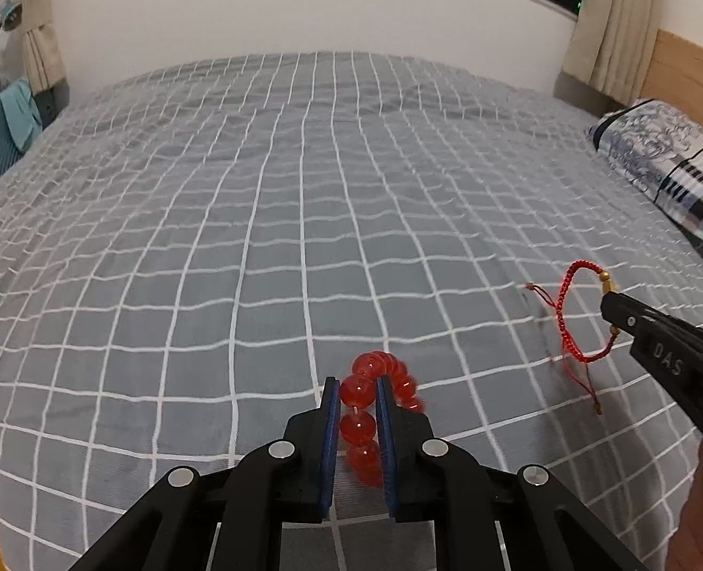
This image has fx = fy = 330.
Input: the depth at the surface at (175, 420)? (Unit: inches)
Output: roughly 6.1 in
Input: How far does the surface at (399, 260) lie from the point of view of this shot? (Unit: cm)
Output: roughly 26.5 cm
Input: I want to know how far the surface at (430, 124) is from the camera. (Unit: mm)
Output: roughly 580 mm
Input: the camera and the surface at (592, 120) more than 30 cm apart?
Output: yes
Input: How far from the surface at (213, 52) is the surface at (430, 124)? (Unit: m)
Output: roughly 0.694 m
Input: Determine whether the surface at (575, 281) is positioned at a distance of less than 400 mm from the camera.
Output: yes
